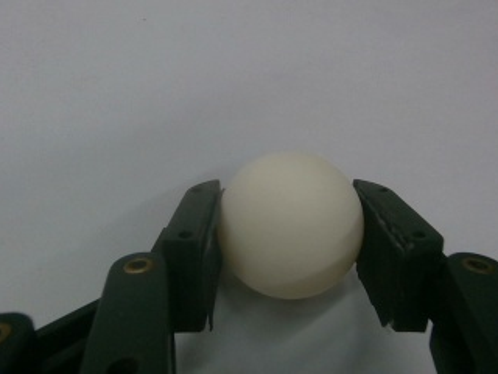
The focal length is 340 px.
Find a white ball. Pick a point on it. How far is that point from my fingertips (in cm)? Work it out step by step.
Where the fingertips would meet: at (280, 209), depth ≈ 11.4 cm
White ball: at (290, 229), depth ≈ 6.6 cm
Forward = object depth − fingertip depth = 6.6 − 11.4 = -4.8 cm
Right of the fingertips ≈ -0.2 cm
Down from the fingertips ≈ 0.1 cm
Distance = √(forward² + right² + down²) = √((-4.8)² + (-0.2)² + 0.1²) = 4.8 cm
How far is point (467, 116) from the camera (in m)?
0.158
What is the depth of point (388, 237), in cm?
7.0
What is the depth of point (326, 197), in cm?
6.8
